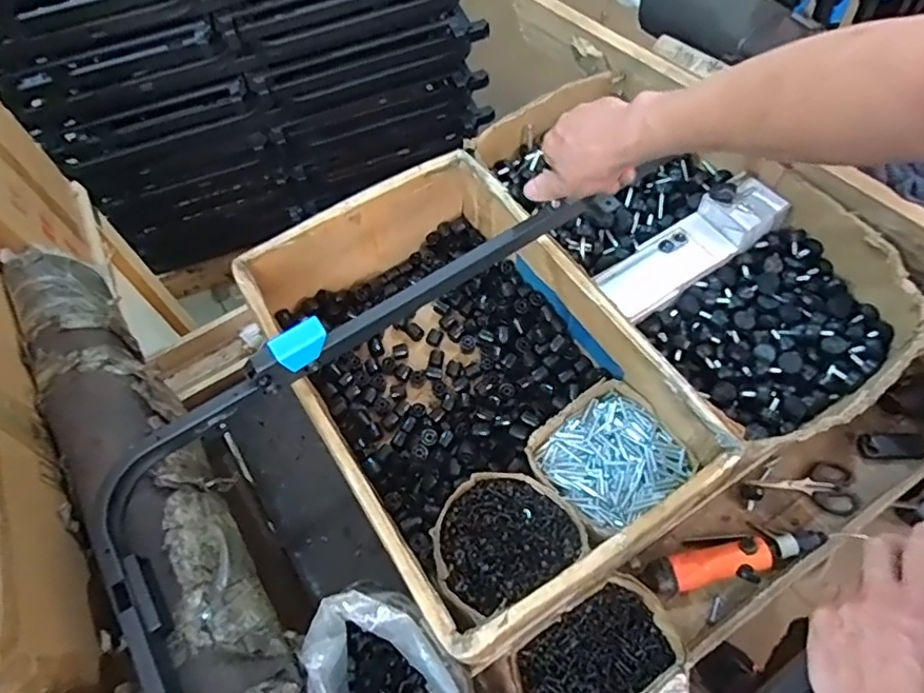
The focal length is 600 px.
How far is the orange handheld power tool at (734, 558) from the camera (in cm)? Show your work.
Edges: (641, 575), (822, 544)
Real size across the line of sight ≈ 22.0 cm
Apparent size = √((822 - 641)² + (575 - 544)²) = 184 px
Depth = focal length · real size / apparent size = 600 · 22.0 / 184 = 71.7 cm
